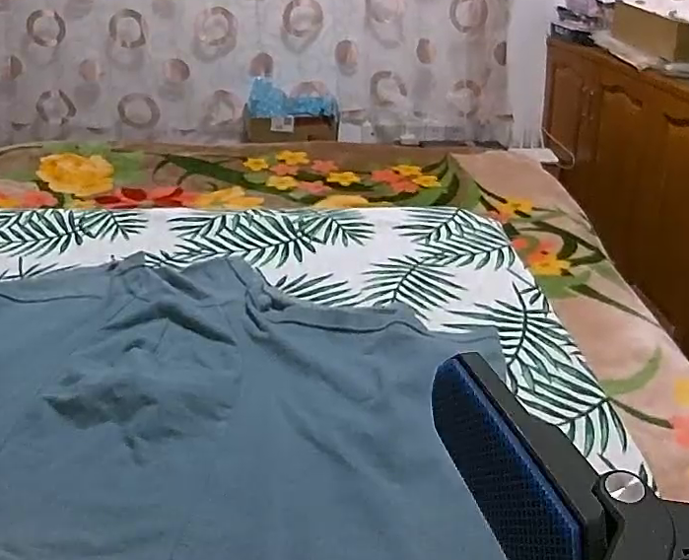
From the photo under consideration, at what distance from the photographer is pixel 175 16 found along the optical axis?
2.037m

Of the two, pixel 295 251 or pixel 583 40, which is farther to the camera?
pixel 583 40

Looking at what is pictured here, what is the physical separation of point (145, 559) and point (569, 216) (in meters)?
1.168

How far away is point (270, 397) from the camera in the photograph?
25.5 centimetres

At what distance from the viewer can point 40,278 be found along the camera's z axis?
329 millimetres

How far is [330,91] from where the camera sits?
2204 millimetres

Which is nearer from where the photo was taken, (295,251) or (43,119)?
(295,251)

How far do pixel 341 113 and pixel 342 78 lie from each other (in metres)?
0.133

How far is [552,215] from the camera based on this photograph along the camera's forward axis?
120.4 cm

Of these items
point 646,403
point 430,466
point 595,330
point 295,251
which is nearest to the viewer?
point 430,466

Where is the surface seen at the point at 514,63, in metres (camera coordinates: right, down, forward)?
(0.681, -0.779, 2.179)

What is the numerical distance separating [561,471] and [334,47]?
2.229 meters

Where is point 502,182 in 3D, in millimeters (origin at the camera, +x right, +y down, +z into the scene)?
(370, -208, 1374)

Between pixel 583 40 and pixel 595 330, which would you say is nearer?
pixel 595 330

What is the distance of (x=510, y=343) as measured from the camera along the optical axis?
314 millimetres

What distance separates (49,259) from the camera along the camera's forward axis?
14.09 inches

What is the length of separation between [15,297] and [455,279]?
0.258 metres

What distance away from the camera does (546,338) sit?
0.322 metres

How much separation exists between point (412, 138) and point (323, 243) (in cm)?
194.1

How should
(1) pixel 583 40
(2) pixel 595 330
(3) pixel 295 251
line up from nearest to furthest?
1. (3) pixel 295 251
2. (2) pixel 595 330
3. (1) pixel 583 40

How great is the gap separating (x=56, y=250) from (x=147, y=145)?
3.943 ft

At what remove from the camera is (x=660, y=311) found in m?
1.551

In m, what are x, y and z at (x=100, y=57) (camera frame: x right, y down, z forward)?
(-0.907, -0.840, 2.072)
